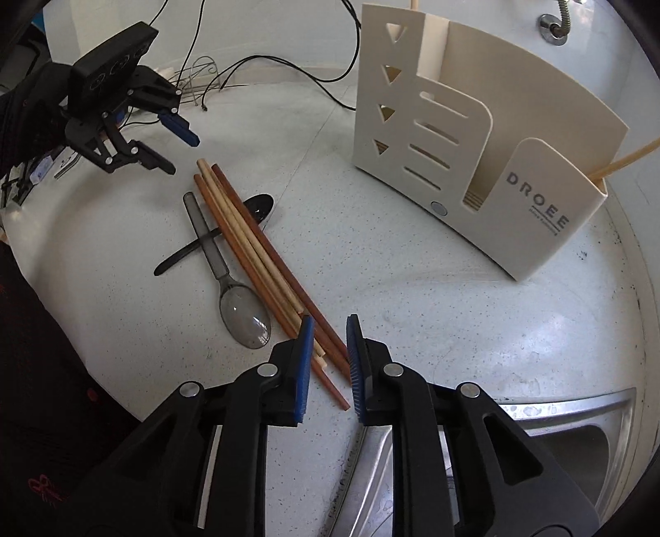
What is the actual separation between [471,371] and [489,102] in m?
0.204

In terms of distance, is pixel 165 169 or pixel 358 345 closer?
pixel 358 345

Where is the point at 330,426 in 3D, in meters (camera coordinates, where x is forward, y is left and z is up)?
(0.135, -0.001, -0.104)

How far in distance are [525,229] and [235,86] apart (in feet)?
1.920

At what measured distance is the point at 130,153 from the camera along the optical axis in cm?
16.8

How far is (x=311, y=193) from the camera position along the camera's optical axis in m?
0.237

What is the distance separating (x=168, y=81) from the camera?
186mm

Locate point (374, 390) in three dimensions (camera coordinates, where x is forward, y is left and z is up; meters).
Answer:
(0.071, -0.014, -0.040)

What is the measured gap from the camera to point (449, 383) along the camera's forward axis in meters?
0.144

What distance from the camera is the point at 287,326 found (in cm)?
16.2

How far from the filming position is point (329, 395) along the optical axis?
146mm

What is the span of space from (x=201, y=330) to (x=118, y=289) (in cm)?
12.0

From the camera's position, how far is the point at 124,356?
0.154m

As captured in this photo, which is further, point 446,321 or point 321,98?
point 321,98

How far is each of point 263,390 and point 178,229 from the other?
0.703 ft

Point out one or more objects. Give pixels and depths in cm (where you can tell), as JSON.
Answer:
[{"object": "wire rack", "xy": [202, 79]}, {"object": "black spoon", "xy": [260, 204], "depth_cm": 21.4}, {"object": "clear grey spoon", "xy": [245, 322]}, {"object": "steel sink", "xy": [557, 416]}, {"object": "cream slotted utensil holder", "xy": [474, 136], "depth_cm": 13.4}]

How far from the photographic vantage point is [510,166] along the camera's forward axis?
0.419ft

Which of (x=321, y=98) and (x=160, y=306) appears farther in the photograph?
(x=321, y=98)
